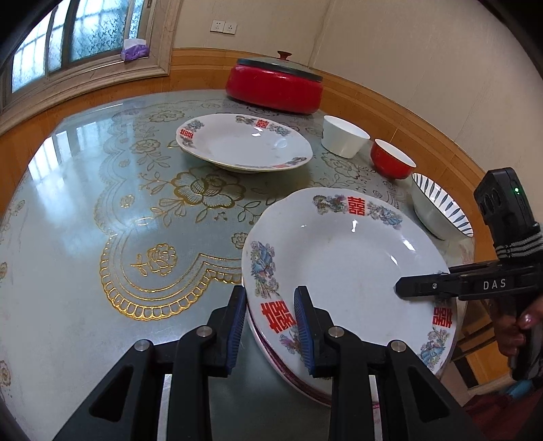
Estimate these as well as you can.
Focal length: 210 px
**Question:** Need to know if the top plate seen at (x=343, y=268) is further from the camera than the white bowl seen at (x=344, y=139). (yes/no)
**Answer:** No.

**Question:** Need to know if the spot at (x=281, y=415) is further from the camera than the spot at (x=209, y=68). (yes/no)
**Answer:** No.

**Question:** Need to know if the spot at (x=181, y=110) is further from the camera than the spot at (x=232, y=125). (yes/no)
**Answer:** Yes.

**Question:** Need to know if the spot at (x=145, y=291) is further from the camera than the spot at (x=120, y=322). (yes/no)
**Answer:** Yes.

